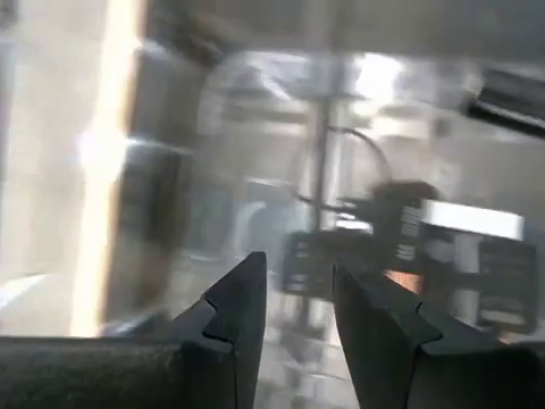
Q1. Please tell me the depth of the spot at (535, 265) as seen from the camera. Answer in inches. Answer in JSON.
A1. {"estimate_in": 5.1}

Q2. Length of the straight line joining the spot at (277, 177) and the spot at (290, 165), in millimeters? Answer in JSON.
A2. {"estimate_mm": 8}

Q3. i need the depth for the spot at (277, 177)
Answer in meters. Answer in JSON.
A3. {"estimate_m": 0.159}

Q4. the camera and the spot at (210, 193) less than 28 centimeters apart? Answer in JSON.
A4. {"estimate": true}

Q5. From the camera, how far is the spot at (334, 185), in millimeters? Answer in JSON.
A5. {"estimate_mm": 152}

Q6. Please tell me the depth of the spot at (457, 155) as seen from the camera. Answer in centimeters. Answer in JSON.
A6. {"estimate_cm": 13.9}

